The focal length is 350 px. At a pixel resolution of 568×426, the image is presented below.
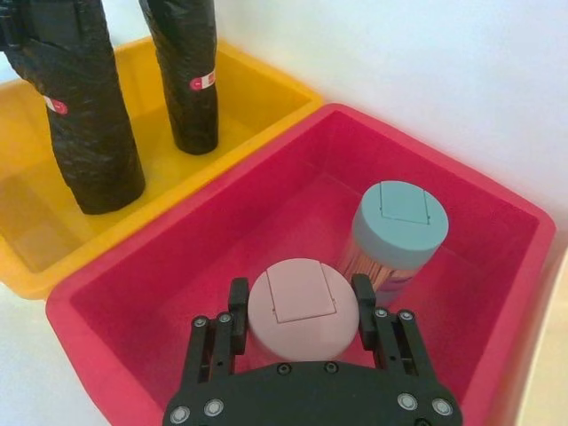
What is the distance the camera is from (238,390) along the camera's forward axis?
0.097m

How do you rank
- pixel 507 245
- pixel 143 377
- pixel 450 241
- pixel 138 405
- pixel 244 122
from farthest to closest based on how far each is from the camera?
pixel 244 122
pixel 450 241
pixel 507 245
pixel 143 377
pixel 138 405

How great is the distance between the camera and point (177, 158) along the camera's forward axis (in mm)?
312

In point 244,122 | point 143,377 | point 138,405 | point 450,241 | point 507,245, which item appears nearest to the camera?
point 138,405

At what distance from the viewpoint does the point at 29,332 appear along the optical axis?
21.0 cm

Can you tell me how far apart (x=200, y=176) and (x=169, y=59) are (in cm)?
10.0

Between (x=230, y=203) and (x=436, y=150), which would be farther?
(x=436, y=150)

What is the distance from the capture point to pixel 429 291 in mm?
246

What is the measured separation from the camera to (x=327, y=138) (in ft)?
0.925

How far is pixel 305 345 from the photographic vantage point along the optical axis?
13.9 centimetres

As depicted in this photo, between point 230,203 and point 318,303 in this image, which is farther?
point 230,203

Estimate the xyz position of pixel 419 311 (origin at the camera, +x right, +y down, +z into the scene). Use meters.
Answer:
(0.091, 0.067, 0.236)

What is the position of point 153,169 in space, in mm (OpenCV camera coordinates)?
(-114, -37, 300)

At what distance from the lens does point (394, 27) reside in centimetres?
24.3

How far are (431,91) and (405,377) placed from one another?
0.218m

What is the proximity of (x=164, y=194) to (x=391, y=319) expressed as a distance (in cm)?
13.8

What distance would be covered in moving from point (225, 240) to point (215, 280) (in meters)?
0.028

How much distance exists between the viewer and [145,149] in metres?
0.315

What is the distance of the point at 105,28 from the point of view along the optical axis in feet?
0.654

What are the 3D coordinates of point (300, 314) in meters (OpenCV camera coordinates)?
(0.006, 0.042, 0.146)

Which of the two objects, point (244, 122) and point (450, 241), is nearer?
point (450, 241)

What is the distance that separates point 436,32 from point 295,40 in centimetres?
11.4

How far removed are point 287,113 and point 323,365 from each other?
0.773 feet
